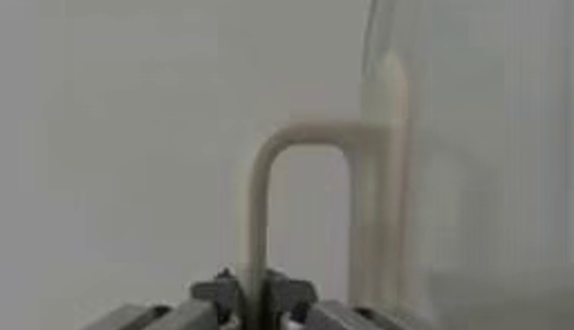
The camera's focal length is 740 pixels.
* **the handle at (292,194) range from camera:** 59 cm
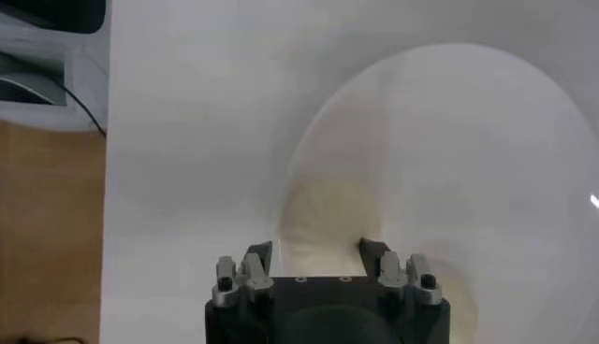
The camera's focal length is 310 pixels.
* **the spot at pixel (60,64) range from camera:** 68 cm
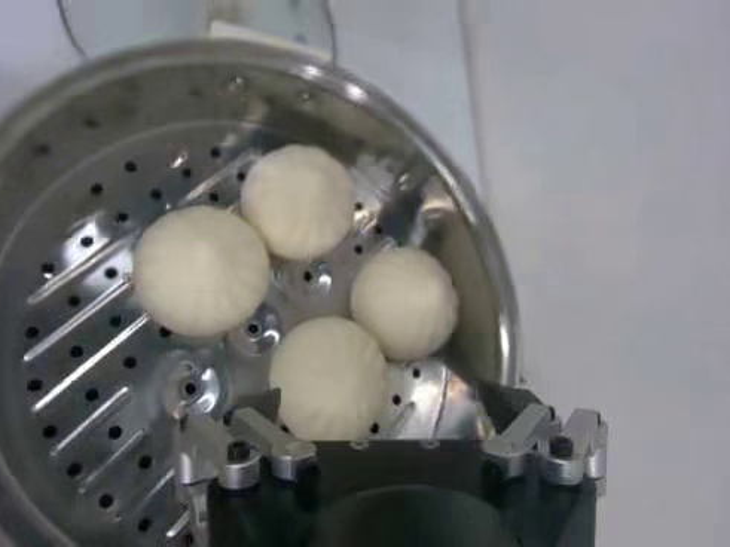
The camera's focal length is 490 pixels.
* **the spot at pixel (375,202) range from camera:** 36 cm
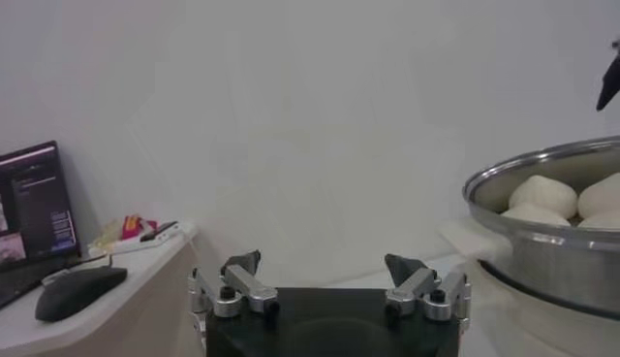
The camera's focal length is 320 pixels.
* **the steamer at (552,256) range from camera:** 26 cm
